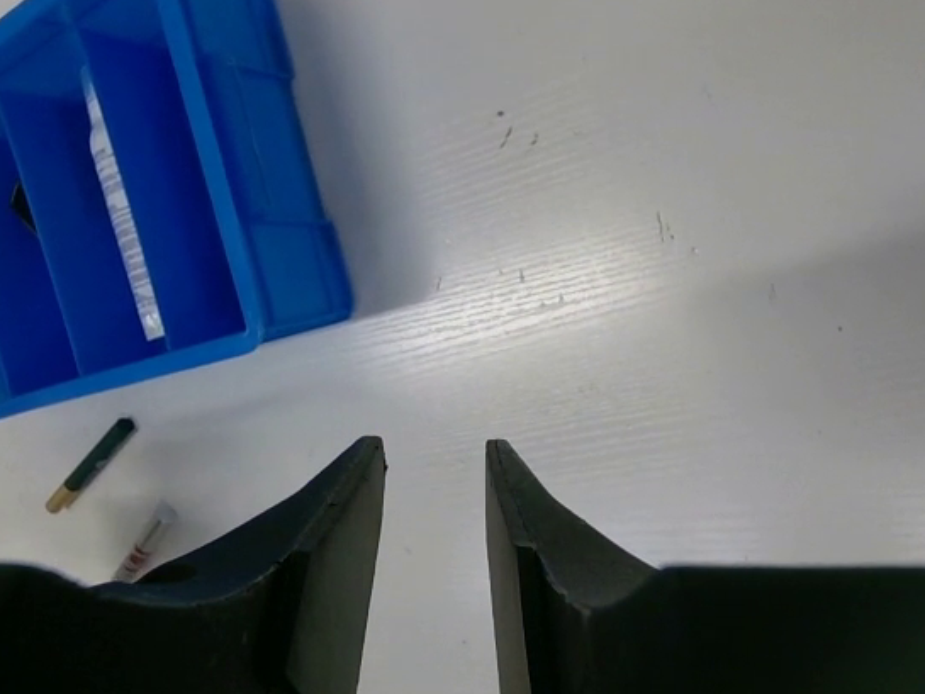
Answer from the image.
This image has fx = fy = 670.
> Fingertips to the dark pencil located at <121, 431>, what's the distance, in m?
The straight-line distance between the gripper tips and the dark pencil located at <121, 431> is 0.41 m.
